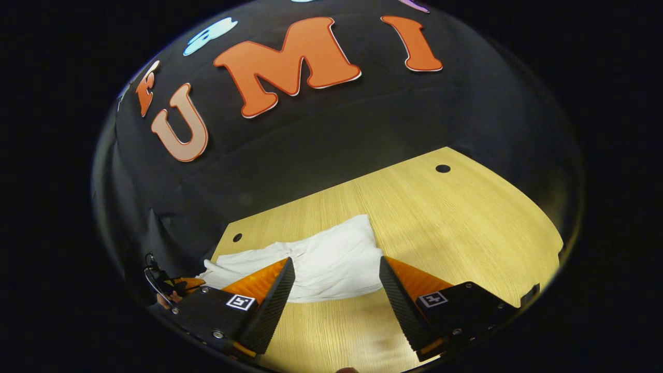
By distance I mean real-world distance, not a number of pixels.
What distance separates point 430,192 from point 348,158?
292mm

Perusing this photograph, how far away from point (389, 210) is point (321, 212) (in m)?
0.219

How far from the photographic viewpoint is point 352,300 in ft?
0.840

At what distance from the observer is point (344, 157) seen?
54.0cm

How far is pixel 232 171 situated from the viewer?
1.659 ft

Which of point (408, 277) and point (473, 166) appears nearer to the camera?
point (408, 277)

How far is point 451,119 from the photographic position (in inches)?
18.18

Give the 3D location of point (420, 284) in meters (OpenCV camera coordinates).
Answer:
(0.060, 0.073, 0.084)

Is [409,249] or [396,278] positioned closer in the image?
[396,278]

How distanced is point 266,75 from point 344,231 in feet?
1.678

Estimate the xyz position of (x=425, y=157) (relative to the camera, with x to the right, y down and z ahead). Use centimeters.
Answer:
(36.2, -14.7, 56.2)

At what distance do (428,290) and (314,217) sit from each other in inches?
18.62

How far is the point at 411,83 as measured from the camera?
1.214 ft

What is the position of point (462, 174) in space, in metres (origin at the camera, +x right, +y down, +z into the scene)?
(0.426, -0.060, 0.418)

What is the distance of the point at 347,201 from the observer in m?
0.536

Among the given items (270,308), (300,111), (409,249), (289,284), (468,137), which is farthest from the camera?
(468,137)

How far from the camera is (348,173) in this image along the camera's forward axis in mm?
588

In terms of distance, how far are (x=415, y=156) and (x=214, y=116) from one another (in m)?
0.723

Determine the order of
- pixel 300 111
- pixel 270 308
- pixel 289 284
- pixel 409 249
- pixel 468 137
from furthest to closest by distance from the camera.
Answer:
pixel 468 137, pixel 300 111, pixel 409 249, pixel 289 284, pixel 270 308

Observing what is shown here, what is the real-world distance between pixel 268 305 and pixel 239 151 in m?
0.520

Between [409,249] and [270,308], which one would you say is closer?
[270,308]

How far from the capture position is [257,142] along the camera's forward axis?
1.491 feet

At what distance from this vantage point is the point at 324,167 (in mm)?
557
